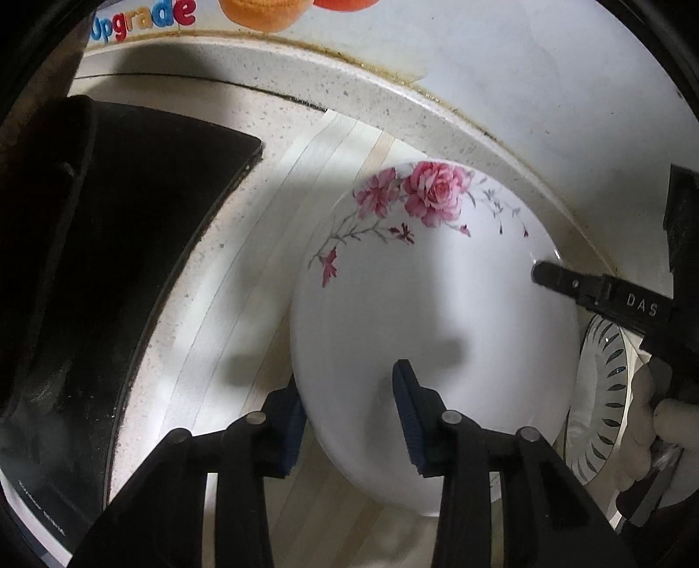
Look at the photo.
Between point x=536, y=163 and point x=510, y=126, how far is it, in inches? Tell me briefly. Best guess: 1.7 inches.
Between point x=423, y=261 and point x=287, y=299, how far is it, in inches? Tell me briefly. Best guess: 3.1 inches.
Between point x=424, y=97 and point x=252, y=376, how far is it, in inches? Tell me briefly. Best guess: 9.0 inches.
